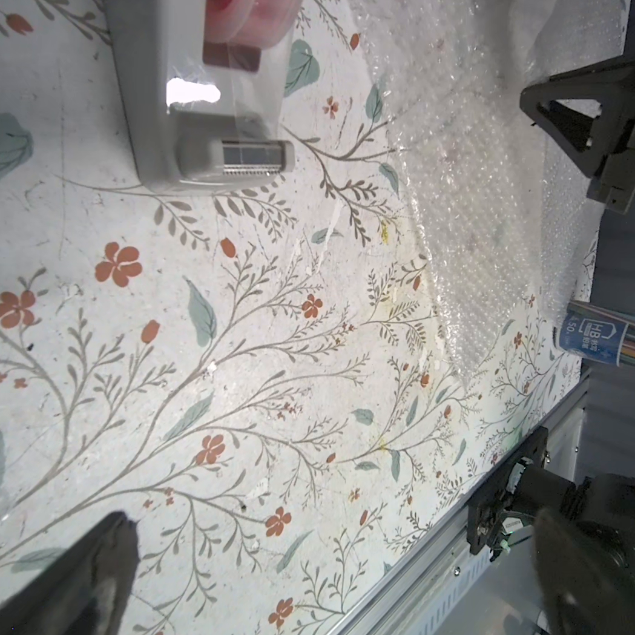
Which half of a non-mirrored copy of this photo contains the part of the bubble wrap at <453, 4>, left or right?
right
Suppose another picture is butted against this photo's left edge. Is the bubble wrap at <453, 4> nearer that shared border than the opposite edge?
no
